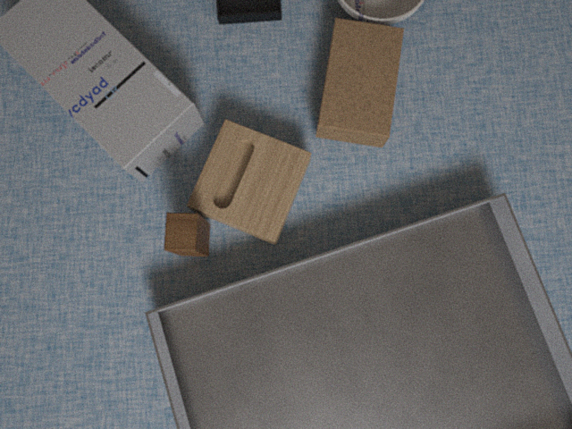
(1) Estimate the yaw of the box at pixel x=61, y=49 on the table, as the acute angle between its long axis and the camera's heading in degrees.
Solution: 44
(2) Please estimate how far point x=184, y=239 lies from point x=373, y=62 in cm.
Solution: 21
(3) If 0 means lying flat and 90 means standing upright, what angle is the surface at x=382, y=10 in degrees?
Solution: 0
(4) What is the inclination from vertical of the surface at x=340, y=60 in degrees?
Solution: 90
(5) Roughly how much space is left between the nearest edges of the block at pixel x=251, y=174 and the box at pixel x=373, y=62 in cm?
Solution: 2
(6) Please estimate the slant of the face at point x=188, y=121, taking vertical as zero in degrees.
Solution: 0
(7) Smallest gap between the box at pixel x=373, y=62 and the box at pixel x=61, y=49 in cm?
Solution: 10
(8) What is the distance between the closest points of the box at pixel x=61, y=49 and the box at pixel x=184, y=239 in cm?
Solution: 5
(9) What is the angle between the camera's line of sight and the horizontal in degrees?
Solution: 81
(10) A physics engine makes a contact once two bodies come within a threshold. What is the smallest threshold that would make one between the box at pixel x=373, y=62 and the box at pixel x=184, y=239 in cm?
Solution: 12
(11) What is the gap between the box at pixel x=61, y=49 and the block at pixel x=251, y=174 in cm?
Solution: 2
